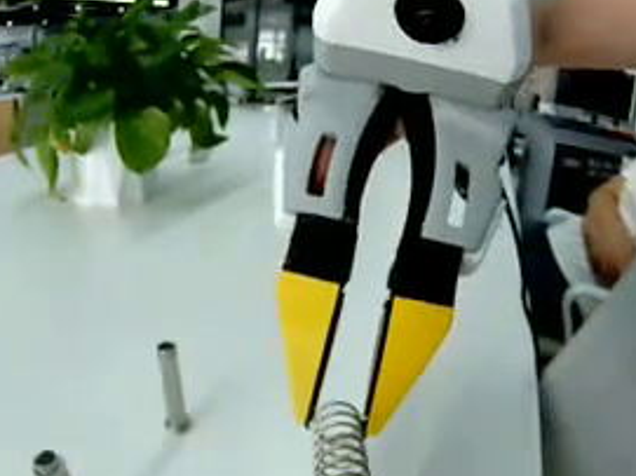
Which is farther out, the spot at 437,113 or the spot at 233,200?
The spot at 233,200
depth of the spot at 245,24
227.3 inches
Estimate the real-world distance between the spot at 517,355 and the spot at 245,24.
242.8 inches
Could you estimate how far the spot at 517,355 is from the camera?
14.4 inches
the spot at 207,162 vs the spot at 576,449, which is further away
The spot at 207,162
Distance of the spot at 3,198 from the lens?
28.3 inches
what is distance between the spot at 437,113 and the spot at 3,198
31.0 inches
